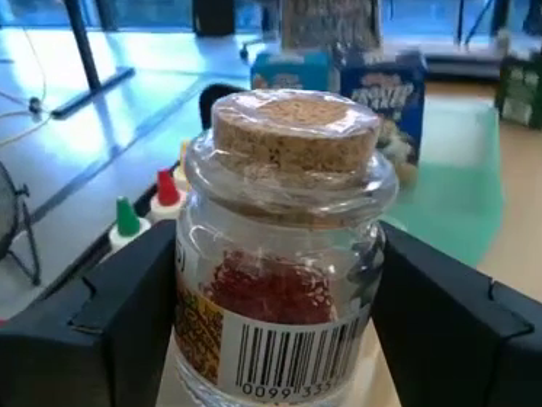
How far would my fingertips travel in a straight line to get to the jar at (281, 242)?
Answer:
3.1 cm
